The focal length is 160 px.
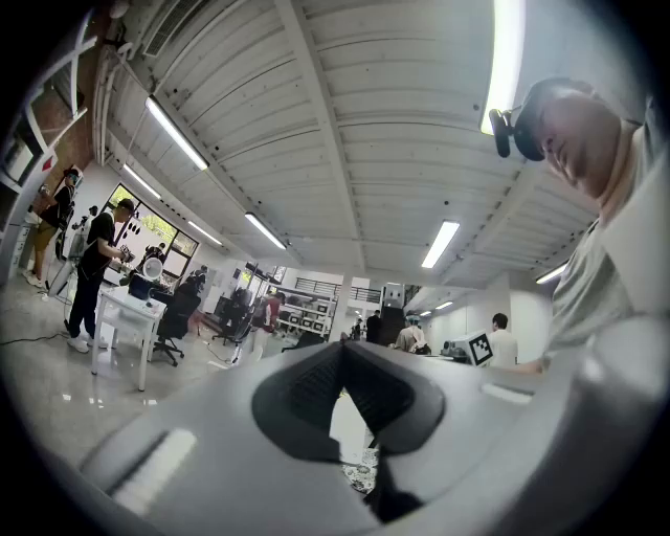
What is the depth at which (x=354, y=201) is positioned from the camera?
7.003ft

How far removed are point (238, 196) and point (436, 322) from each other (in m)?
7.65

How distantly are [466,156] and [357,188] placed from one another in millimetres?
1335

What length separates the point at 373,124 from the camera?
1.15 m

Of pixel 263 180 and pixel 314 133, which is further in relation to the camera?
pixel 263 180

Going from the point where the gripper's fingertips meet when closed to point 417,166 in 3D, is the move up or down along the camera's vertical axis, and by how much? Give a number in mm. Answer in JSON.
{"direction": "up", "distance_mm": 1142}

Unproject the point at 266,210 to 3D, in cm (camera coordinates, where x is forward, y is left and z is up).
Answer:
(285.0, 138.8, 109.0)

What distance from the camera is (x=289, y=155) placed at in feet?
5.45

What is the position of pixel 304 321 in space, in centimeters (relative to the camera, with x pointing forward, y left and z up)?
(368.2, 80.3, -137.4)

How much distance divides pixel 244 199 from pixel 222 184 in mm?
510

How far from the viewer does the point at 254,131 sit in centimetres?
137.4

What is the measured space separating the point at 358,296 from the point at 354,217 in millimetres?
4679

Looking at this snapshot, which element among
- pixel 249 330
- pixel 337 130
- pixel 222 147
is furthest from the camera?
pixel 249 330

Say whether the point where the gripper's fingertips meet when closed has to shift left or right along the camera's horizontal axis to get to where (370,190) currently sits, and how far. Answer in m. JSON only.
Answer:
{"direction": "right", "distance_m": 0.428}

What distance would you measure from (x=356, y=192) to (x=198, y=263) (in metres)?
5.86

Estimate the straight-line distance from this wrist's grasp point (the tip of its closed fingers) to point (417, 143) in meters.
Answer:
1.85

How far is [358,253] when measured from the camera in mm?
3287

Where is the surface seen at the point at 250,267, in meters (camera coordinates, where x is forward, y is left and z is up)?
(5.814, 3.443, -0.056)

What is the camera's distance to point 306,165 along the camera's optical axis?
1.78 meters

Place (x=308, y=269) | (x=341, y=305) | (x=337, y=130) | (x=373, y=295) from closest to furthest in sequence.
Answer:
(x=337, y=130)
(x=341, y=305)
(x=308, y=269)
(x=373, y=295)

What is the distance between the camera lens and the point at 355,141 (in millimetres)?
1367

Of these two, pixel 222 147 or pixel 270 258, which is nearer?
pixel 222 147

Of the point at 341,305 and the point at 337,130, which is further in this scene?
the point at 341,305

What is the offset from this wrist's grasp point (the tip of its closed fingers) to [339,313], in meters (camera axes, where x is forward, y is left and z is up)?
(3.846, -0.066, -1.178)

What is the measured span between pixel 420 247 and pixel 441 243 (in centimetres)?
99.7

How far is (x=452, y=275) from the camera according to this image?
2.99 m

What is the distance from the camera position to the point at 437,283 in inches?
140.25
